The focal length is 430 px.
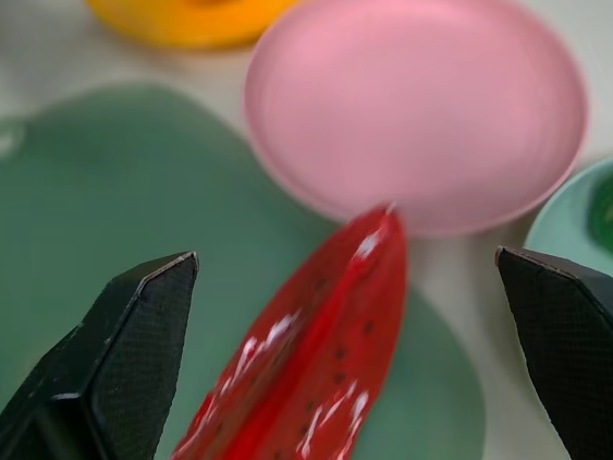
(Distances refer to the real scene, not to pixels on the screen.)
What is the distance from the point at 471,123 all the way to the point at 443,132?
1.8cm

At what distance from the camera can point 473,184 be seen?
0.228 m

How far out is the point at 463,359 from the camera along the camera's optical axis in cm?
20.0

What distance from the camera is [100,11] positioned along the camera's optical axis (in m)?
0.292

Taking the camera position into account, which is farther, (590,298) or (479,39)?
(479,39)

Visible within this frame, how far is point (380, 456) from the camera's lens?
182 mm

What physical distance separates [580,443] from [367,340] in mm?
85

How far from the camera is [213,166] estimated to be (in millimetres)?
245

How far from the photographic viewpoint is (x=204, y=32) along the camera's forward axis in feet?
0.930

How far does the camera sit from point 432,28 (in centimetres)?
28.0

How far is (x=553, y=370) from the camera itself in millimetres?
78

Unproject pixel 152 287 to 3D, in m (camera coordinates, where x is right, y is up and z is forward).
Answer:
(-0.027, -0.010, 0.075)

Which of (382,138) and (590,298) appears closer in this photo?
(590,298)

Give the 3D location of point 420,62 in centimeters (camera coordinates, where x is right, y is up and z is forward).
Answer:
(7.3, 10.6, 27.1)

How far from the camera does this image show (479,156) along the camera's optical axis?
23.9 centimetres

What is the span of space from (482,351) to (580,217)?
84mm

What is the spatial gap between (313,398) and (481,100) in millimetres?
207

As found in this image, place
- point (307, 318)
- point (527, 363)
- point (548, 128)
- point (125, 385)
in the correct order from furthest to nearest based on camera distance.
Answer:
point (548, 128)
point (307, 318)
point (527, 363)
point (125, 385)

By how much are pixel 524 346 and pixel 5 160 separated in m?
0.284

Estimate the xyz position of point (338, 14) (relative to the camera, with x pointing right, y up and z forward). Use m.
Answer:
(0.021, 0.144, 0.285)

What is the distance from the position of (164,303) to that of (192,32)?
0.255 meters

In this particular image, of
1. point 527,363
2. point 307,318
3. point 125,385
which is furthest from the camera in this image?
point 307,318

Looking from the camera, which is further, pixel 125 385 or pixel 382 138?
pixel 382 138
